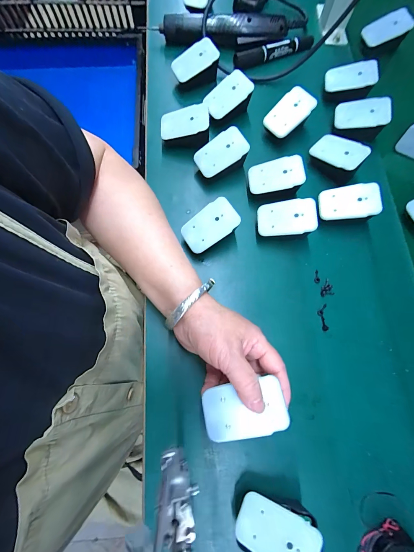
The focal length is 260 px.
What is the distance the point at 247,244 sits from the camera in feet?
1.173

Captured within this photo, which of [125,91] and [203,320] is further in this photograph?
[125,91]

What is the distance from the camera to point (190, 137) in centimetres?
35.9

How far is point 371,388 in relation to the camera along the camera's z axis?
0.302 metres

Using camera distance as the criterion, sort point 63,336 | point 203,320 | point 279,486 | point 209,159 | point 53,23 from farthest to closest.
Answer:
1. point 53,23
2. point 209,159
3. point 279,486
4. point 203,320
5. point 63,336

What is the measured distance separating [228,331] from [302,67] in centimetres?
42.7

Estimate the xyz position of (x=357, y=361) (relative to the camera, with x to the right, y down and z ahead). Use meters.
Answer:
(0.177, 0.101, 0.310)

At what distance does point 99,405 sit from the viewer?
229 millimetres

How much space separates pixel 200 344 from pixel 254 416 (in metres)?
0.076

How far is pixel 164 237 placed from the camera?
0.257 metres

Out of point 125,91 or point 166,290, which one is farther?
point 125,91

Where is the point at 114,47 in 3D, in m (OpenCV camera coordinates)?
(-0.259, -0.641, 0.738)

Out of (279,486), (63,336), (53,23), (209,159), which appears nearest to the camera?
(63,336)

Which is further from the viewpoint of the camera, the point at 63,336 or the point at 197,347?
the point at 197,347

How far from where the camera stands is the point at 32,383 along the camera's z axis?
0.549 ft

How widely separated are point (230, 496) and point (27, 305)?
275 mm

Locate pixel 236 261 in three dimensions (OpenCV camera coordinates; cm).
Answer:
(3.9, -2.0, 35.1)

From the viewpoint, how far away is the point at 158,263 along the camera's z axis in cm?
25.0

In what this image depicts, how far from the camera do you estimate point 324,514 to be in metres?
0.265

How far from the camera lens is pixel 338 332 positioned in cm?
31.9

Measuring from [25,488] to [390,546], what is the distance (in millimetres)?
335

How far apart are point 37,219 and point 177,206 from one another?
212 mm

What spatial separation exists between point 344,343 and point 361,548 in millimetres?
197
